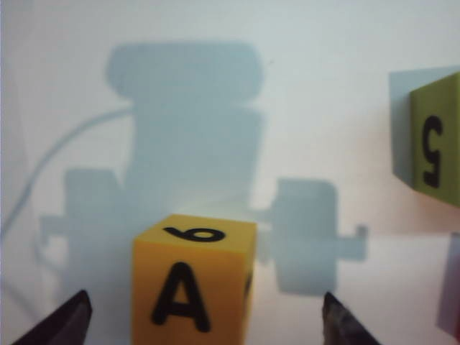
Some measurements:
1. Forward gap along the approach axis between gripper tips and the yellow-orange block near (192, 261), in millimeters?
~38 mm
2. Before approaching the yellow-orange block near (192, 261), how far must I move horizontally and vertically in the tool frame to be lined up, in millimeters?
left 10 mm, down 21 mm
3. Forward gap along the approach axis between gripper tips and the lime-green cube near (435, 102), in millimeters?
~76 mm
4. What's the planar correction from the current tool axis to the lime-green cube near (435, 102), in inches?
right 3.7 in, up 1.5 in
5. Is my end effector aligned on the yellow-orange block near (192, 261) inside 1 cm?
nope
